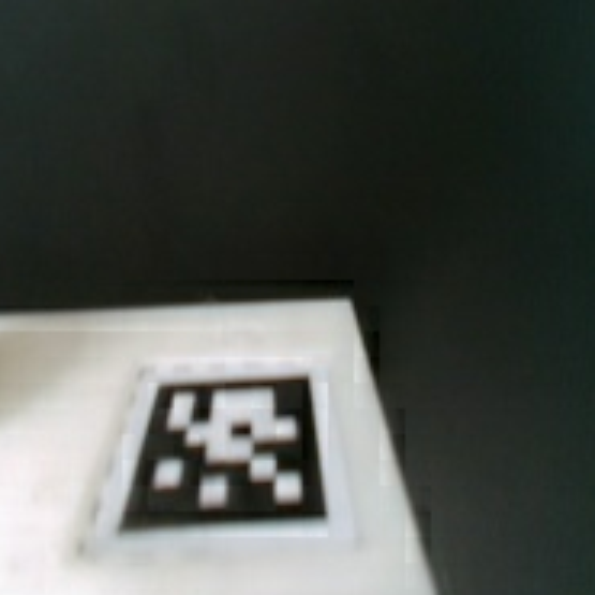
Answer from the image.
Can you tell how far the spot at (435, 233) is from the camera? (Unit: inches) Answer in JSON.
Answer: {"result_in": 4.0}
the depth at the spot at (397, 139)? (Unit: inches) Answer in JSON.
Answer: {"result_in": 3.8}
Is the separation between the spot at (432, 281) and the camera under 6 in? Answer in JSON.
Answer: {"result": true}
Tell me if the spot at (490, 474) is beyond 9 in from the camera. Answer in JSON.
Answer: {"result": false}
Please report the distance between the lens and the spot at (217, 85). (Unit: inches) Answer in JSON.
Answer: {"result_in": 3.7}
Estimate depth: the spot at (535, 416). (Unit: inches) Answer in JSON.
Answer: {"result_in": 4.3}
